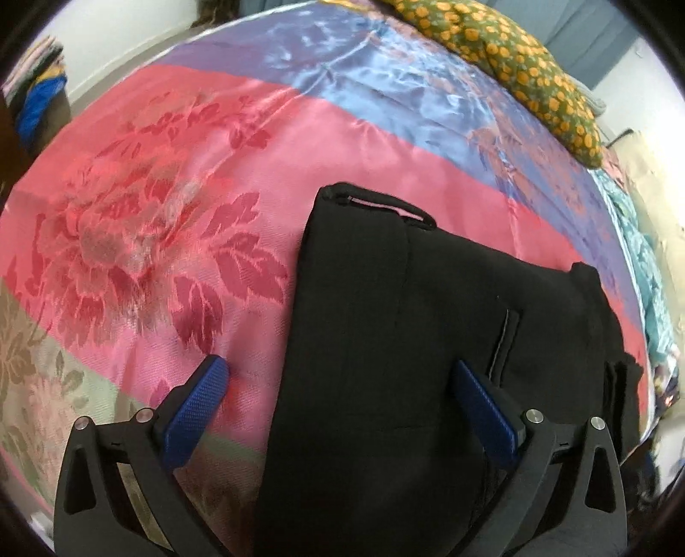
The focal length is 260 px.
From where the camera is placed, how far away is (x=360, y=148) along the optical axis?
166 millimetres

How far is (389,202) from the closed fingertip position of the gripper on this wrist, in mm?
86

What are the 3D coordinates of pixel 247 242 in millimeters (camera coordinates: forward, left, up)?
(113, 41, 18)

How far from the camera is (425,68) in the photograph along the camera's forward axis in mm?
316

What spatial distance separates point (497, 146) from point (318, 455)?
37.1cm

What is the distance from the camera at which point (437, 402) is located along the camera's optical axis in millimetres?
100

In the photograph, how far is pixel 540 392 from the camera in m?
0.115

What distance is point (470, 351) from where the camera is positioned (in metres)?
0.109

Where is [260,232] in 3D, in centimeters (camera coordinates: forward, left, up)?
(11.7, 3.6, 2.4)

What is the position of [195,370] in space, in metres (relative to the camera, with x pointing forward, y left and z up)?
(0.080, 0.051, -0.031)

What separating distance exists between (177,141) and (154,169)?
0.086ft

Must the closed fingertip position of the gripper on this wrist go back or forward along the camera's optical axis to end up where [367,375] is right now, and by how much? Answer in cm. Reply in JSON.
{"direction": "back", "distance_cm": 3.6}

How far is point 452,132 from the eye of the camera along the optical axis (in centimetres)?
23.2

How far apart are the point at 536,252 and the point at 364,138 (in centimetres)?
18.5

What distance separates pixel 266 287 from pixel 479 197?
19.1 cm

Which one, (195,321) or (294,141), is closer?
(195,321)

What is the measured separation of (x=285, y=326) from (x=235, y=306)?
0.022 m

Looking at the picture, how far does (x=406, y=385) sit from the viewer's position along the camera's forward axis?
9.8 centimetres

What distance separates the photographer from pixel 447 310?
108mm

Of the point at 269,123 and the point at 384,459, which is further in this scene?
the point at 269,123

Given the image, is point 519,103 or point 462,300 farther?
point 519,103

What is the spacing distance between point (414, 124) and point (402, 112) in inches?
0.74

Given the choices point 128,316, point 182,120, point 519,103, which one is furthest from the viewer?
point 519,103

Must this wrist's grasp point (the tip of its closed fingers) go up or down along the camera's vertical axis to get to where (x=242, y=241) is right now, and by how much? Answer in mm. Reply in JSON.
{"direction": "up", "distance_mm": 53}

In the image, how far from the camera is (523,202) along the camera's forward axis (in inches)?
8.96

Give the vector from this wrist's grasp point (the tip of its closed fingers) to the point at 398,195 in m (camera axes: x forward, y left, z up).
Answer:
(0.028, -0.038, 0.091)

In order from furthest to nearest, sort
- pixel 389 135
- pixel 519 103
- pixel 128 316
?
pixel 519 103 > pixel 389 135 > pixel 128 316
